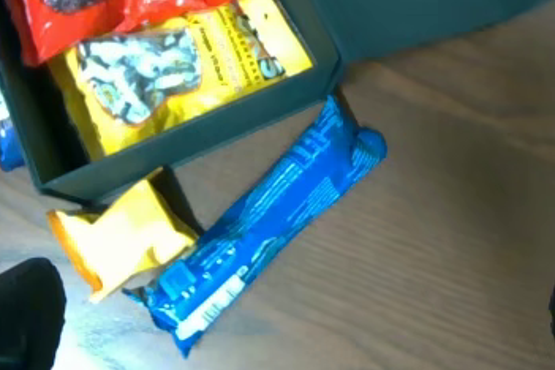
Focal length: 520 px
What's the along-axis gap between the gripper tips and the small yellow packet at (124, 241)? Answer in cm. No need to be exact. Approximately 17cm.
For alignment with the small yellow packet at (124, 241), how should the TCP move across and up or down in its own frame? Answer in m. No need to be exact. Left by 0.11m, down by 0.13m.
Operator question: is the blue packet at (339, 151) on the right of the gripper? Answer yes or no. Yes.
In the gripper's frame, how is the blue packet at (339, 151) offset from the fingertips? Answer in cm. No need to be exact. Right by 2cm, down by 8cm, forward by 21cm.
